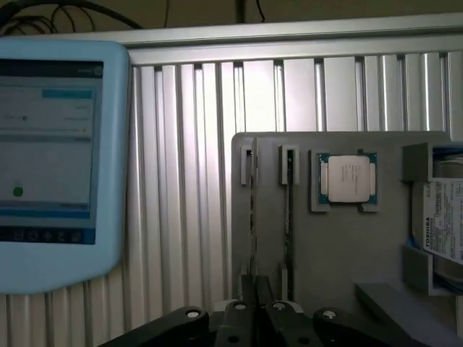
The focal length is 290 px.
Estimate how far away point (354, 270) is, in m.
0.268
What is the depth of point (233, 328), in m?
0.091
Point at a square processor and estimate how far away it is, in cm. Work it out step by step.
Position in the image: (348, 176)
Edges: (320, 178), (375, 178)
Apparent size = 375 − 320 = 55 px
Actual size ≈ 5.0 cm
Depth = focal length × actual size ÷ apparent size = 290 × 5.0 ÷ 55 = 26.4 cm
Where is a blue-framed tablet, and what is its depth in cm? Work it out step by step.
Position in the image: (65, 87)
Edges: (65, 40), (65, 285)
Apparent size = 285 − 40 = 245 px
Actual size ≈ 21.7 cm
Depth = focal length × actual size ÷ apparent size = 290 × 21.7 ÷ 245 = 25.7 cm
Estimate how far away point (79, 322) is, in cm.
28.4
